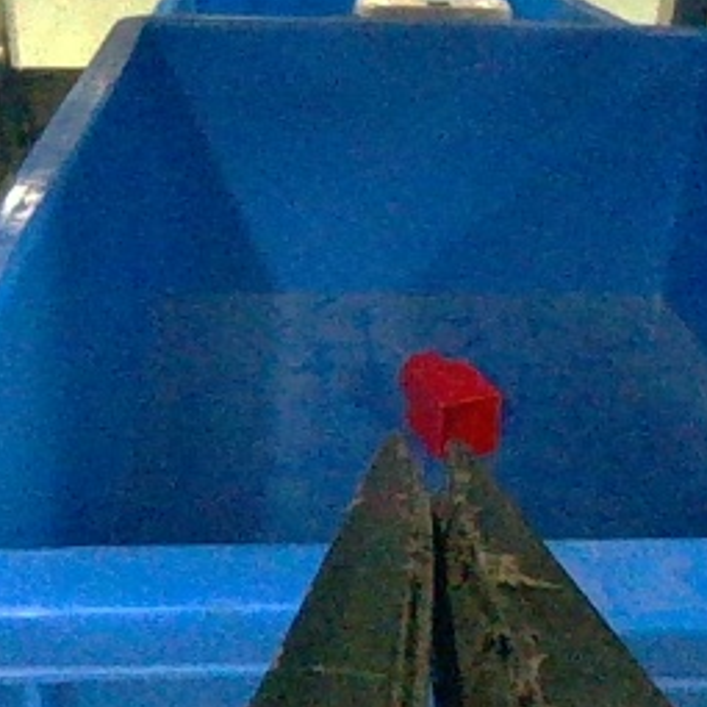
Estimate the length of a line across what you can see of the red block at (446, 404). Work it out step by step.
True size ~ 4.9 cm
Edge pixels: (406, 404), (503, 404)
Apparent size = 503 - 406 = 97 px
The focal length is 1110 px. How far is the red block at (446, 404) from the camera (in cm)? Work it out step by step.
Depth = focal length * true size / apparent size = 1110 * 4.9 / 97 = 56.1 cm
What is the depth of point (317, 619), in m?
0.075
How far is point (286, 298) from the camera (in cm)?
67.2
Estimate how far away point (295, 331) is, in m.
0.638
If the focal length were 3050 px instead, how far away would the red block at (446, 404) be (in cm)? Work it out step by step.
Depth = focal length * true size / apparent size = 3050 * 4.9 / 97 = 154.1 cm
